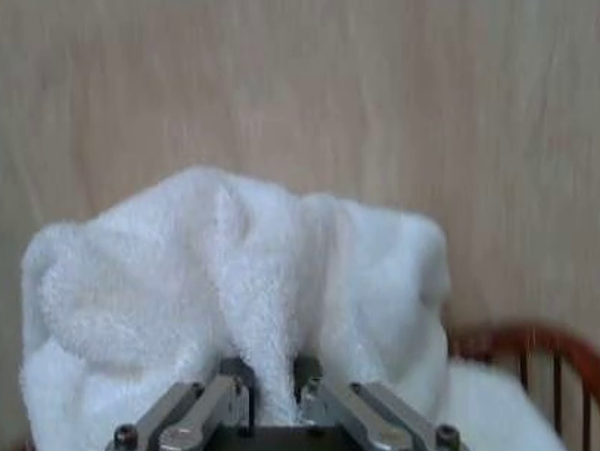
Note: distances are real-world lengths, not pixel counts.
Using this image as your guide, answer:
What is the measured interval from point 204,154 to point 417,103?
0.123 meters

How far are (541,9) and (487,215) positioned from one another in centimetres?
8.8

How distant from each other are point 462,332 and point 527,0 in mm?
149

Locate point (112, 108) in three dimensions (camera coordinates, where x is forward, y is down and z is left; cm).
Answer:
(26.5, -5.1, 10.9)

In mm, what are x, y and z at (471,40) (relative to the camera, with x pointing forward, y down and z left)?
(263, -74, -90)

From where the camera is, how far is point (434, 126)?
0.276 metres

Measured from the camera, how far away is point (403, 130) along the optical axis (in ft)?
0.903

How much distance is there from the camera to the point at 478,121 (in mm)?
276

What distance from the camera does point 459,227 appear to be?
0.294m

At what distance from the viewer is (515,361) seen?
31.0 cm

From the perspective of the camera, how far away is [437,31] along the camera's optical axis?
261 mm

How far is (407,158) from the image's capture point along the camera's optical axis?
0.918 feet

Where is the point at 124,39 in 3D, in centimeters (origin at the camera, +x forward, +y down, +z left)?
(25.4, -7.8, 9.8)

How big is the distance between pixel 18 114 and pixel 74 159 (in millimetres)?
37

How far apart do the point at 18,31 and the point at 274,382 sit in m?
0.208

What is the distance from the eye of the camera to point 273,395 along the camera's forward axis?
0.174m

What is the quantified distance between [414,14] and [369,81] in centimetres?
3.5

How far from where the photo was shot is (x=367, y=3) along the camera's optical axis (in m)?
0.255
